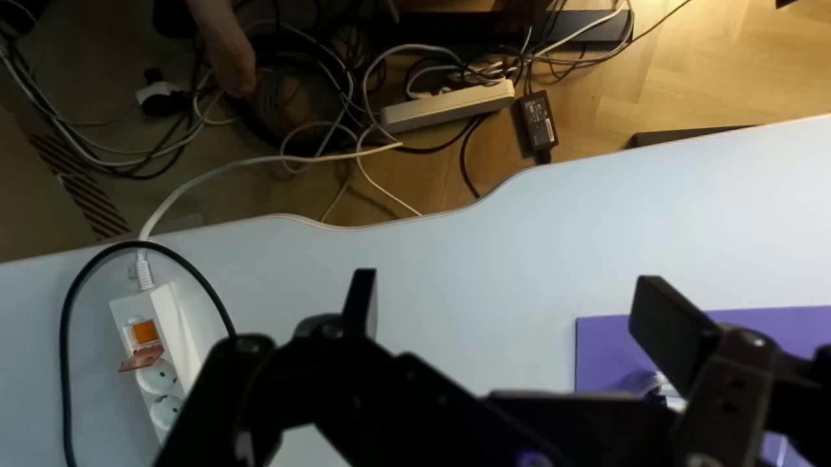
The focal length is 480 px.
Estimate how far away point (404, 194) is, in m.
1.21
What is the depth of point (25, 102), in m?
1.17
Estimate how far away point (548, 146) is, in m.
1.17
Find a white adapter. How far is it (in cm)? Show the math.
Position in the image: (480, 99)
Edge pixels: (381, 122), (514, 91)
Span in the image = √((514 - 381)² + (122 - 91)²) = 137 px
True span ≈ 31.6 cm
Distance from the camera = focal length × true span / span in the image = 480 × 31.6 / 137 = 110.7 cm
